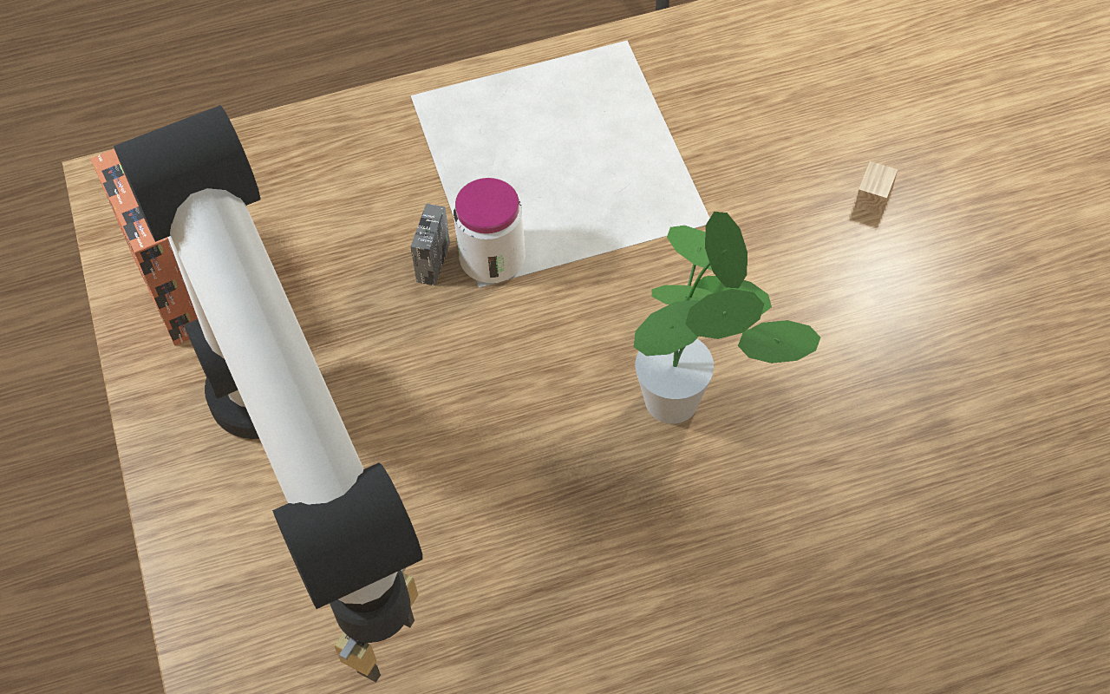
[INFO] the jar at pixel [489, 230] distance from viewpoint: 1.97 metres.
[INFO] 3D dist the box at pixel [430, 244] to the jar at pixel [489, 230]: 0.09 metres.
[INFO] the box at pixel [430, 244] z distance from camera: 2.01 metres.
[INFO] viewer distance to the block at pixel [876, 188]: 2.09 metres.
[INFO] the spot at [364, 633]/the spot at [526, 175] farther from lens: The spot at [526, 175].
